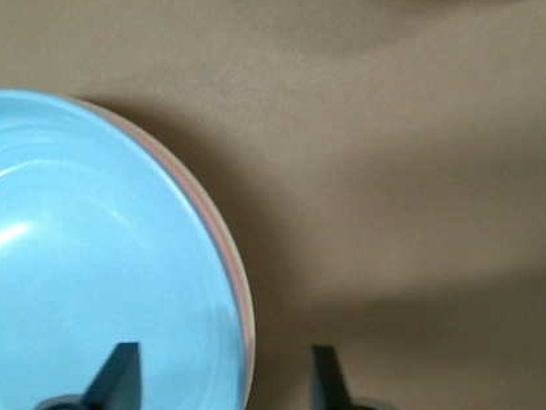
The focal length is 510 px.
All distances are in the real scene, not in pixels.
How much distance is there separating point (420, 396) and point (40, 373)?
179 millimetres

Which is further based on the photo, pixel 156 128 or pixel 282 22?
pixel 156 128

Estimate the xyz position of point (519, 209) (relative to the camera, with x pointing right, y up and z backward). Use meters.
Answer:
(0.096, -0.002, -0.199)

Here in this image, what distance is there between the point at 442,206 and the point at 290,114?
0.237ft

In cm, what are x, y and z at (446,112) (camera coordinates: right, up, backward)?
(6.8, 3.6, -19.9)

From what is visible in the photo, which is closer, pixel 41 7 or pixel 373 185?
pixel 373 185

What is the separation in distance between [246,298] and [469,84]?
0.119 meters

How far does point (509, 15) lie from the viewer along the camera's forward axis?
190mm

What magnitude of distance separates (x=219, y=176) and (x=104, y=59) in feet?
0.250

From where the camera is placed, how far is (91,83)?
9.12 inches

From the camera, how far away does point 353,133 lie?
8.20 inches

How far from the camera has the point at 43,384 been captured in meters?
0.247

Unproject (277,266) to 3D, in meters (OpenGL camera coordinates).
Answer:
(0.002, -0.027, -0.224)

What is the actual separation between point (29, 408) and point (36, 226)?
0.091 metres

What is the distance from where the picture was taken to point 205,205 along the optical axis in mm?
196

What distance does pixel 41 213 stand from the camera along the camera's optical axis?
0.766 feet

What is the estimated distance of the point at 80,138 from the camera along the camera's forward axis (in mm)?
214

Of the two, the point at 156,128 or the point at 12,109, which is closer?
the point at 12,109

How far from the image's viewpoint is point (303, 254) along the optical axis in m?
0.221

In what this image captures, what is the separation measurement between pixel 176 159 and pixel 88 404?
106 millimetres

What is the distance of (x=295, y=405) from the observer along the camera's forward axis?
0.759 feet
